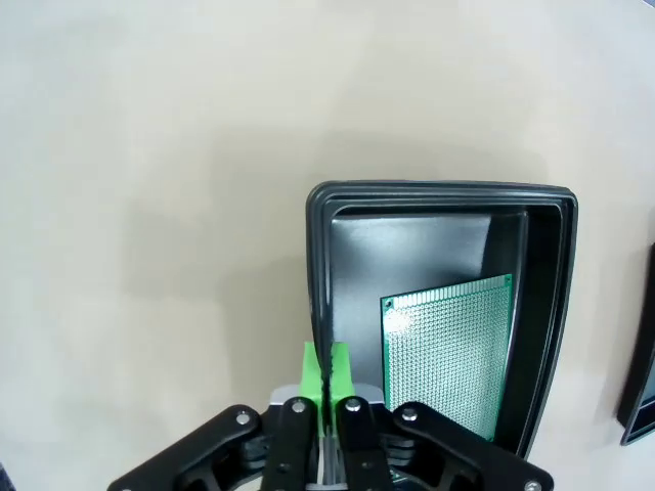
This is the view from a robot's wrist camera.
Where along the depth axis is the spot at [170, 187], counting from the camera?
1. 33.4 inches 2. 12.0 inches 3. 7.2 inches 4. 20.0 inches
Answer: 3
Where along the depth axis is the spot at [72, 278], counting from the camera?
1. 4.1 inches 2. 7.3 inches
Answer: 2
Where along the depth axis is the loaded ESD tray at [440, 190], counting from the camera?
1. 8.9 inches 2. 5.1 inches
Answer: 2
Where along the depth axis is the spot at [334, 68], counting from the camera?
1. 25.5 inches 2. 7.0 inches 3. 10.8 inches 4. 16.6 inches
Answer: 2
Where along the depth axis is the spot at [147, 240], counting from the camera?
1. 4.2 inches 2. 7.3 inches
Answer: 2
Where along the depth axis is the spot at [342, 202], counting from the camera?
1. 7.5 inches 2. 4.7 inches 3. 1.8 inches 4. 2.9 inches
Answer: 2
